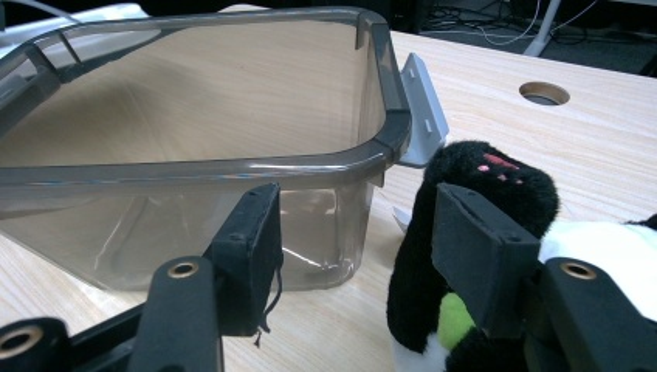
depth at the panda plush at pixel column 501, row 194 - 9.3 cm.
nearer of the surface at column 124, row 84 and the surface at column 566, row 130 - The surface at column 124, row 84.
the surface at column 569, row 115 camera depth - 34.1 cm.
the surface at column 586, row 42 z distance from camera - 177.8 cm.
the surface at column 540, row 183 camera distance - 9.1 cm.
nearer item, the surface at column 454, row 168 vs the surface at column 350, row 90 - The surface at column 454, row 168.
